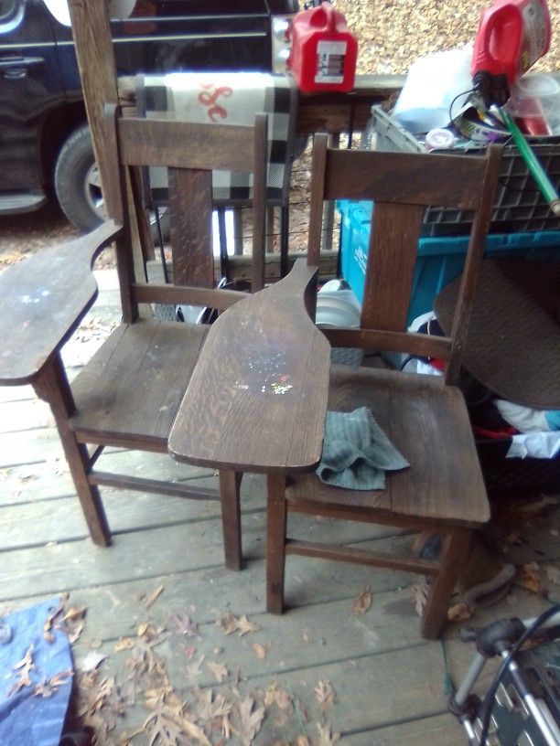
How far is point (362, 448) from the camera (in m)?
1.187
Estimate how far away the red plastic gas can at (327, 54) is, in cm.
167.9
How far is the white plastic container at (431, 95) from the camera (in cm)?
159.1
